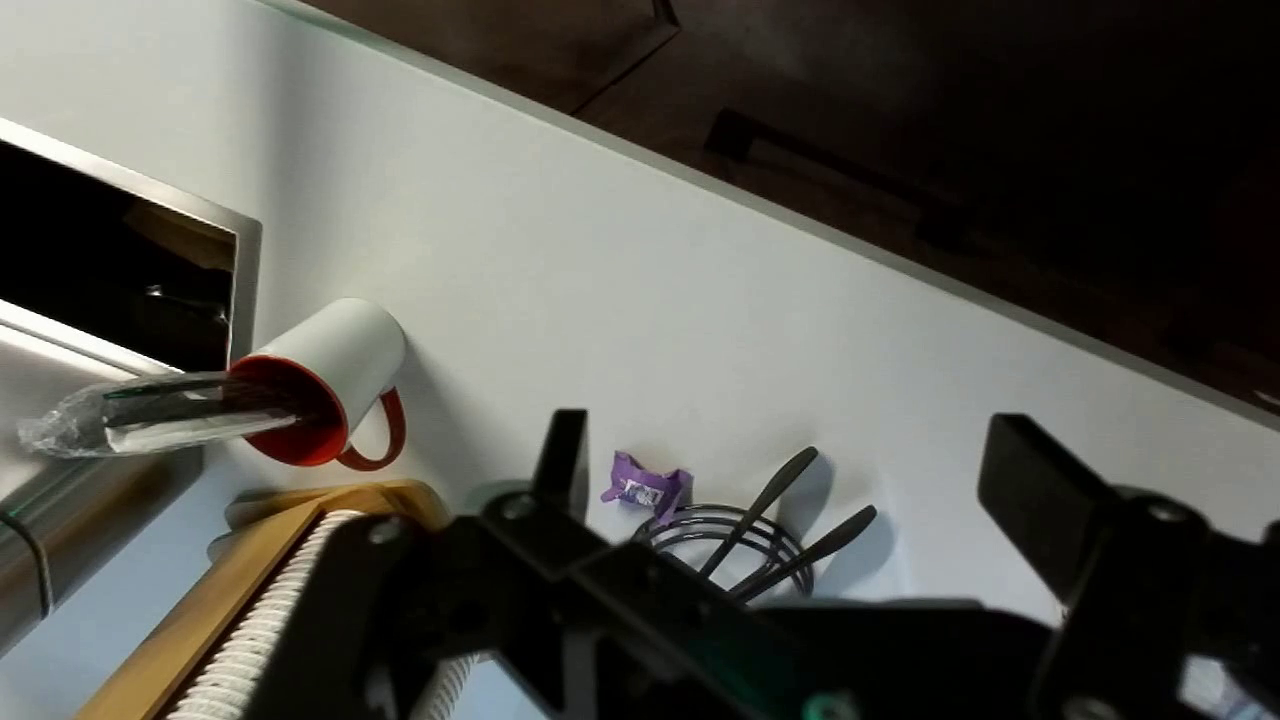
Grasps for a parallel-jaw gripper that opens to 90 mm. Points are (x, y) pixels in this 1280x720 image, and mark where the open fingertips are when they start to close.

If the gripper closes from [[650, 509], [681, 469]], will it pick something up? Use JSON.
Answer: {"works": true}

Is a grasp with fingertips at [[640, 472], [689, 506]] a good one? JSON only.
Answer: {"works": false, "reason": "finger_hits_object"}

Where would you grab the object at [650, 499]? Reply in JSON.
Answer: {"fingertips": [[603, 460], [688, 508]]}

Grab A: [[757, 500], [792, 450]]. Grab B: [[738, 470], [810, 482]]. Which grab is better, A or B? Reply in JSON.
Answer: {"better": "B", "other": "too_narrow"}

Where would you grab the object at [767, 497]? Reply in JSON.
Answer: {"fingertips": [[722, 485], [770, 528]]}

